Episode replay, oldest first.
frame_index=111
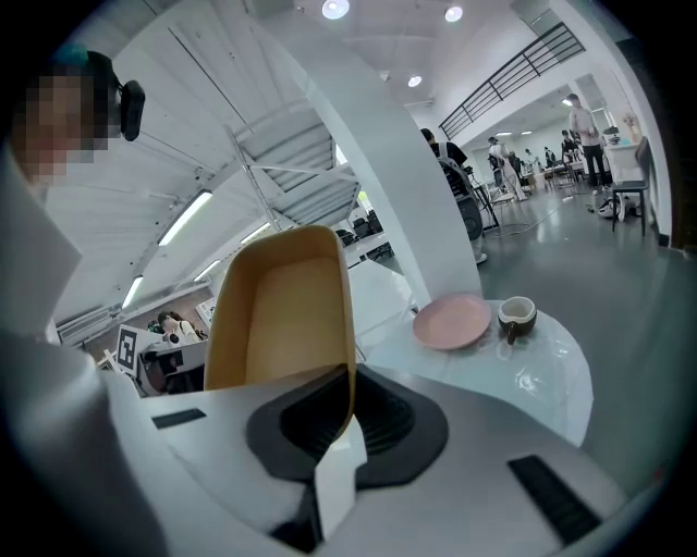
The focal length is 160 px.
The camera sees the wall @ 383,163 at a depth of 47.4 centimetres.
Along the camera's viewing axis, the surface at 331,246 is 15.8 centimetres out.
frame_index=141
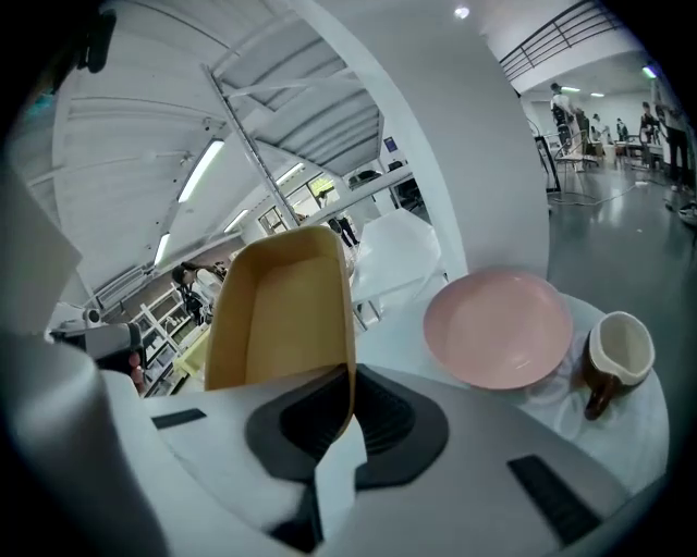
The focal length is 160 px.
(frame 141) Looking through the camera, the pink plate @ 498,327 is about 21.4 centimetres away.
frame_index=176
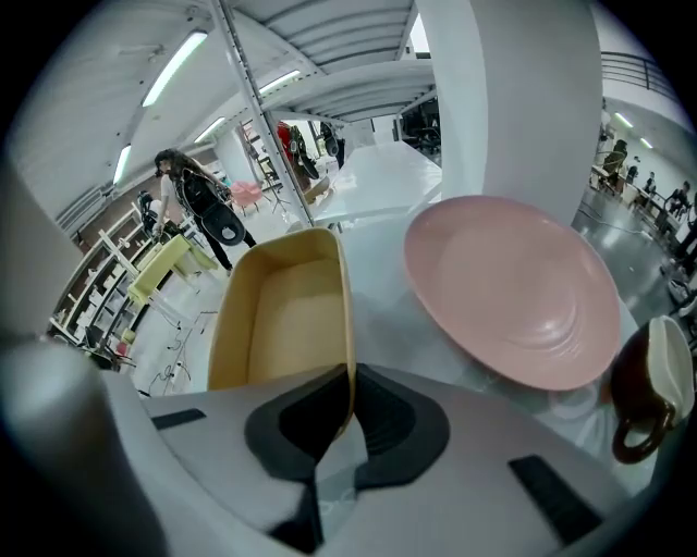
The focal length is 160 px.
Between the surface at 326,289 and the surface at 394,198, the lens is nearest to the surface at 326,289.
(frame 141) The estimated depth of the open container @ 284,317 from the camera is 15.2 centimetres.
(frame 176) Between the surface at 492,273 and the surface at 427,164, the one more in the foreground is the surface at 492,273.
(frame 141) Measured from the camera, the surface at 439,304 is 32.0 centimetres away.
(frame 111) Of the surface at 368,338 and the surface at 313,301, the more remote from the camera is the surface at 368,338.
